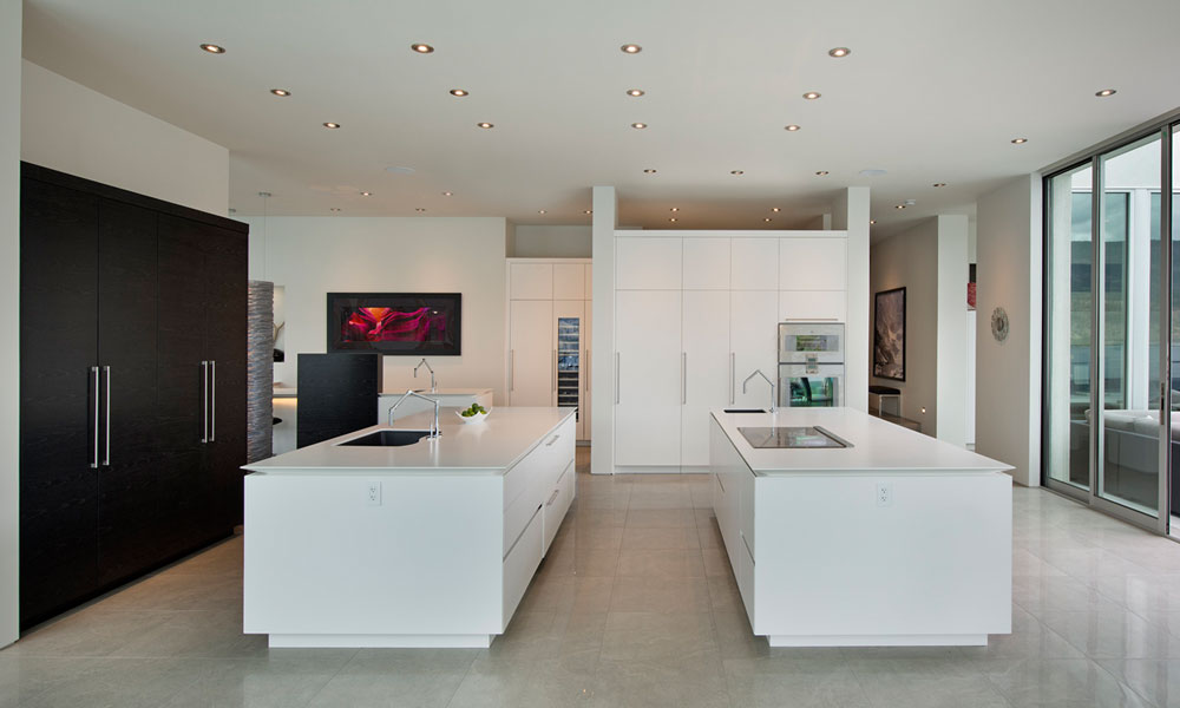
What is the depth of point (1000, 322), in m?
6.059
